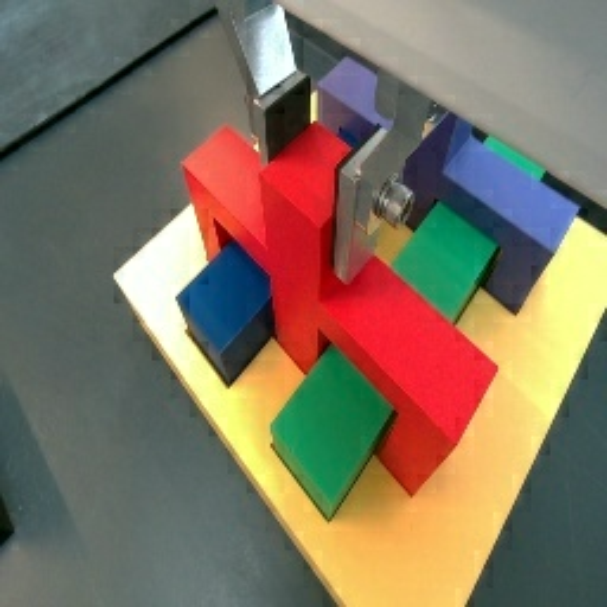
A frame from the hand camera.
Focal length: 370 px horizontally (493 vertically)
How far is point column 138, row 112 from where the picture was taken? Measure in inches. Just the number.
15.0
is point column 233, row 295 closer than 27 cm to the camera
Yes.
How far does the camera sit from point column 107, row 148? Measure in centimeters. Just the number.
36.1
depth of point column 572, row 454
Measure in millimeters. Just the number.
230
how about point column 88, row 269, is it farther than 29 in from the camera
No.
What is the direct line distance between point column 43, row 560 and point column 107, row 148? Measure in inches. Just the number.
10.7
